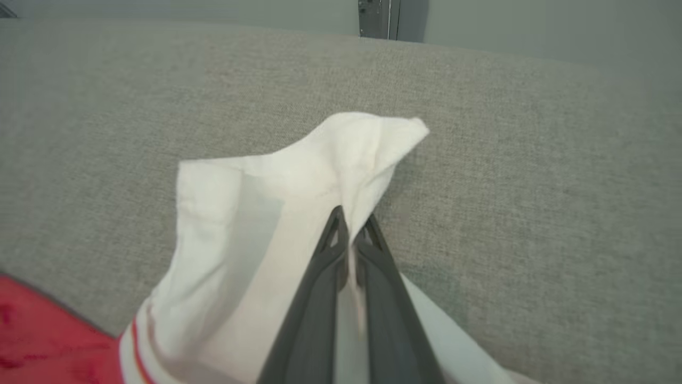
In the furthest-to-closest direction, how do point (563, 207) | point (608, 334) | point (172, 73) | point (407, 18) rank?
point (407, 18), point (172, 73), point (563, 207), point (608, 334)

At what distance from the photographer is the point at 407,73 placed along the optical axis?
0.559 feet

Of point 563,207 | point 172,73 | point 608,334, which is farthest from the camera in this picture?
point 172,73

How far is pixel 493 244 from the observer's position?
11.9cm

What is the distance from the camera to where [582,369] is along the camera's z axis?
0.099 meters

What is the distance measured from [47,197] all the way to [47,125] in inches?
2.31

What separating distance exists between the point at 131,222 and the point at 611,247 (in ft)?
0.754

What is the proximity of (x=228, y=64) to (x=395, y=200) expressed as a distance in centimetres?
14.8

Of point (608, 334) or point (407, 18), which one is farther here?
point (407, 18)

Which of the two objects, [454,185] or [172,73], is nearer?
[454,185]

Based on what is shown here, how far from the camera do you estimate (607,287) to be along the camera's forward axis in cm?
11.0

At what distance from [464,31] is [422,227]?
397 millimetres

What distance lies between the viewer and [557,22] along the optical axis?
1.093 ft

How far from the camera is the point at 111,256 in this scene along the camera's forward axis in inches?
4.77

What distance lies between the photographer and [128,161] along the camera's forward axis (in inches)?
5.66

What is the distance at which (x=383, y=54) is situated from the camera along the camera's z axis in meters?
0.179

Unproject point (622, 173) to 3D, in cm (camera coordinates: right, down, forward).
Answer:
(15.0, -0.9, 13.3)

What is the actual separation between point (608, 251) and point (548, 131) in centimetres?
6.9

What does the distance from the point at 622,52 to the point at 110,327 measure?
0.587 meters

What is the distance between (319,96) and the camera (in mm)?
163

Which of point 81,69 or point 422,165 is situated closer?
point 422,165

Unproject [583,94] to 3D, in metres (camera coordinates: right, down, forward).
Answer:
(0.151, -0.060, 0.157)

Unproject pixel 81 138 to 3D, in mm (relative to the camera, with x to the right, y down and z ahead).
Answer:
(-156, -31, 152)
